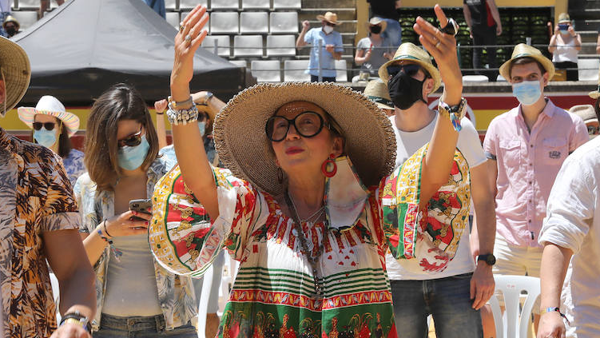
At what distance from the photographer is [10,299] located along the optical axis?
336cm

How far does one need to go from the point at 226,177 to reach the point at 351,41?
1579cm

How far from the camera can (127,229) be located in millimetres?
4829

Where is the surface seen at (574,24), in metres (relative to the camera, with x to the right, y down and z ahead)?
(4.19, -2.21, 19.27)

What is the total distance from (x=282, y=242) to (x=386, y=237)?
0.29 metres

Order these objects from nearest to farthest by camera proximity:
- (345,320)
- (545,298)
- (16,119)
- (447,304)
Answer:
1. (345,320)
2. (545,298)
3. (447,304)
4. (16,119)

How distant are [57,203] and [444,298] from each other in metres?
2.48

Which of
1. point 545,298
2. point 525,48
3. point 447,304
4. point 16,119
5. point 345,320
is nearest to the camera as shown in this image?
point 345,320

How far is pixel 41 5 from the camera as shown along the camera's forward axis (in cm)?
1872

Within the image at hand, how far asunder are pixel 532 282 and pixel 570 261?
1.51 metres

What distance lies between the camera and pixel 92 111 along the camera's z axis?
5.23 metres

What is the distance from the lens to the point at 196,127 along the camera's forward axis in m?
3.46

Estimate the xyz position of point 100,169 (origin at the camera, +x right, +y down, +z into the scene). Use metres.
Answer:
(-0.79, 0.00, 5.10)

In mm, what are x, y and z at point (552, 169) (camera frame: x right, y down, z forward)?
(1382, 5, 6921)

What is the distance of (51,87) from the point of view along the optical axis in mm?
10553

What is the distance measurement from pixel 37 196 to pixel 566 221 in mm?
1889

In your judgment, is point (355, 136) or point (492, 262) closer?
point (355, 136)

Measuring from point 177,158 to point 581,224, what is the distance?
1.67m

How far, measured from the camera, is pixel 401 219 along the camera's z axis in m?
3.44

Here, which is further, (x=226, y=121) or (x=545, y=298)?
(x=545, y=298)

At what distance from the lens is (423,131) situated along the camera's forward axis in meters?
5.70

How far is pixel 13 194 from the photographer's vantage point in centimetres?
340

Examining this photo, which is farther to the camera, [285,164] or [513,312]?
[513,312]
